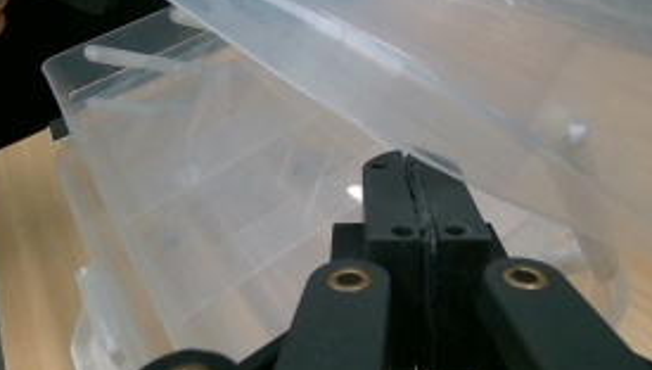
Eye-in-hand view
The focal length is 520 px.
How far back from the lens is pixel (475,314)? Measure in inches.
around 3.0 inches
What's the camera's distance to pixel (117,307)? Measure in inches.
around 10.0 inches
How far does pixel (437,214) sit from pixel (475,314)? Measure in inches.
around 0.7 inches
How far off is pixel (53,283) from whoever took this picture? Measure in inches.
around 16.5 inches
Are the camera and pixel (437,214) separated by more than 2 inches? Write 1 for yes and 0 for no.
1
How far would I have to move to get from pixel (55,276) to pixel (53,283) in a straight line? Measure in inches.
around 0.3 inches
